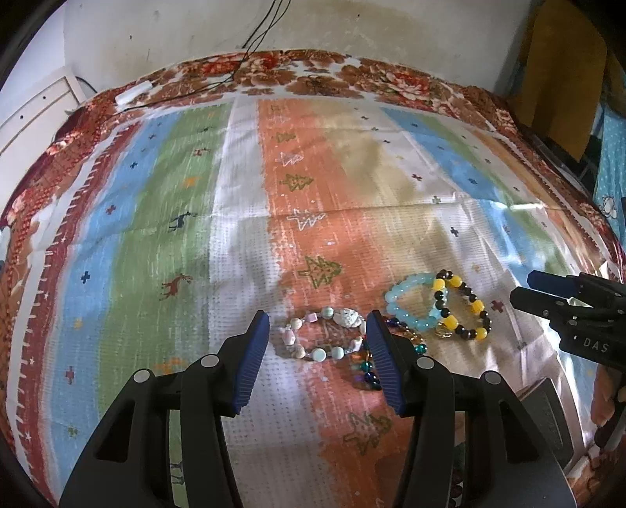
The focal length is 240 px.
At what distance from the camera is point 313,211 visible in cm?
27.4

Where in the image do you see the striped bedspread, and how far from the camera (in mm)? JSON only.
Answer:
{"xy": [243, 242], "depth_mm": 236}

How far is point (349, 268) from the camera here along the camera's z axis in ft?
0.770

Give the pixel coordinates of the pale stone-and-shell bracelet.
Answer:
(325,338)

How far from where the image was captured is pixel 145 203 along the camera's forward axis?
0.253m

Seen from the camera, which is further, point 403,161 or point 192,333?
point 403,161

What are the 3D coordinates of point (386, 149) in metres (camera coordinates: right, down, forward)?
(0.124, -0.194, 0.387)

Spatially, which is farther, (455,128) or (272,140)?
(455,128)

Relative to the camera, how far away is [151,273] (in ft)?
0.653

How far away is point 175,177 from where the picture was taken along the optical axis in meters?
0.287

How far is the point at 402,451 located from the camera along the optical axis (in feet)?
0.446

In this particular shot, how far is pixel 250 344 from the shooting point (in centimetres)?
9.0

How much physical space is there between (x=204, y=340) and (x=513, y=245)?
1.430 ft

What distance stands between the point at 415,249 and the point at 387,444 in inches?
8.07

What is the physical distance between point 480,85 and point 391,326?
4.469 ft

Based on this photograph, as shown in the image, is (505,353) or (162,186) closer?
(505,353)

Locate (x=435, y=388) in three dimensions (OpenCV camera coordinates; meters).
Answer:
(0.038, 0.041, 0.062)

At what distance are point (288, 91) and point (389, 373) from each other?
2.262ft

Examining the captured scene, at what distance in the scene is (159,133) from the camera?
14.55 inches
